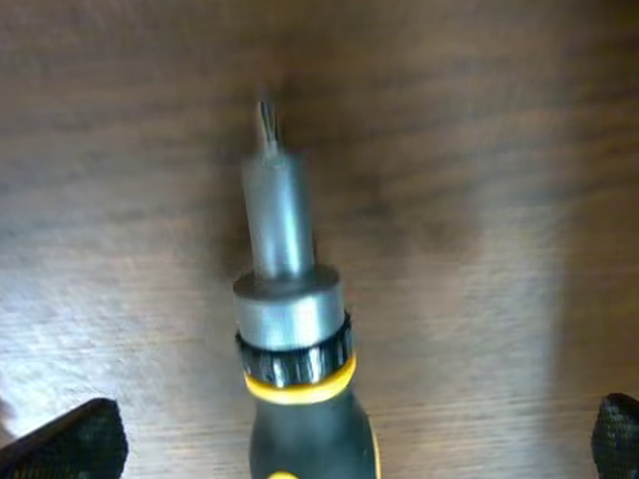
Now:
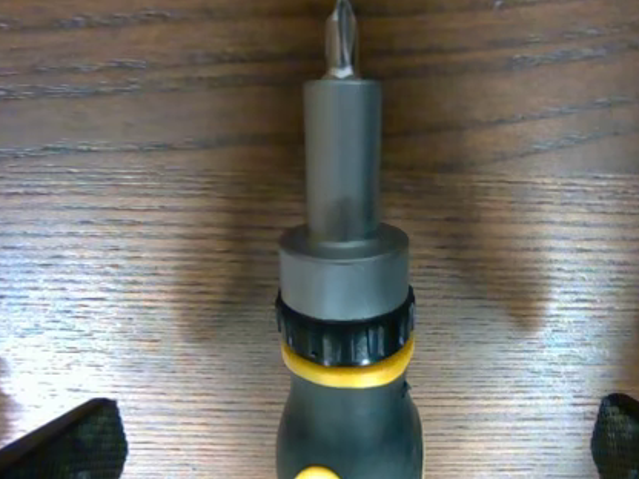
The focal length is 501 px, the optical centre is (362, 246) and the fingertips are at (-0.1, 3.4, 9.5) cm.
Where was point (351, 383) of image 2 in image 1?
[303, 400]
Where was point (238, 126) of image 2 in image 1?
[194, 195]
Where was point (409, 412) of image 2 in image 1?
[358, 419]
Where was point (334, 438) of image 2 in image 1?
[293, 446]
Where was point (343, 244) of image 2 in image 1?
[283, 285]
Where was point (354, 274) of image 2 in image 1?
[294, 309]
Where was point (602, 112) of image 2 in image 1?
[495, 161]
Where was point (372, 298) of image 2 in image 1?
[312, 328]
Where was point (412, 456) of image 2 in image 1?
[363, 457]
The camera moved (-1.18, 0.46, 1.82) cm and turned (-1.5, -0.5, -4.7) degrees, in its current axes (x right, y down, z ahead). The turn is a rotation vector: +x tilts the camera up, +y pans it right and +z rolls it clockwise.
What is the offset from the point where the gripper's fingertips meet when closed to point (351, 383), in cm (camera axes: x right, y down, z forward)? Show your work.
Same point in image 1: (303, 400)
Lens distortion: small
With the camera's turn undone = (303, 400) rotated by (1.5, 0.5, 4.7) degrees = (296, 381)
Shift in x = 296 - 351 = -55 px
Pixels from centre = 296 - 362 = -66 px
Depth = (focal length · move right - pixels from centre · move ahead) / shift = (501 · (-1.18) - (-66) · 1.82) / (-55) = (-591.18 - (-120.12)) / (-55) = -471.06 / (-55) = 8.6 cm
Right of the camera = (x - centre x) · depth / focal length = (351 - 362) · 8.6 / 501 = -0.2 cm
Down from the camera = (y - centre y) · depth / focal length = (383 - 246) · 8.6 / 501 = 2.4 cm
From the fingertips = (right, down, depth) - fingertips = (-0.2, 2.4, 8.6) - (-0.1, 3.4, 9.5) = (-0.1, -1.0, -0.9) cm
Between the fingers? maybe
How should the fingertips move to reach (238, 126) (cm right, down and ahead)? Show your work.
Same point in image 1: (194, 195)
Lens distortion: small
With the camera's turn undone = (194, 195) rotated by (1.5, 0.5, 4.7) degrees = (204, 168)
Shift in y = 168 - 126 = 42 px
Pixels from centre = 168 - 246 = -78 px
Depth = (focal length · move down - pixels from centre · move ahead) / shift = (501 · 0.46 - (-78) · 1.82) / 42 = (230.46 - (-141.96)) / 42 = 372.42 / 42 = 8.9 cm
Right of the camera = (x - centre x) · depth / focal length = (238 - 362) · 8.9 / 501 = -2.2 cm
Down from the camera = (y - centre y) · depth / focal length = (126 - 246) · 8.9 / 501 = -2.1 cm
From the fingertips = (right, down, depth) - fingertips = (-2.2, -2.1, 8.9) - (-0.1, 3.4, 9.5) = (-2.1, -5.5, -0.6) cm
Between the fingers? no
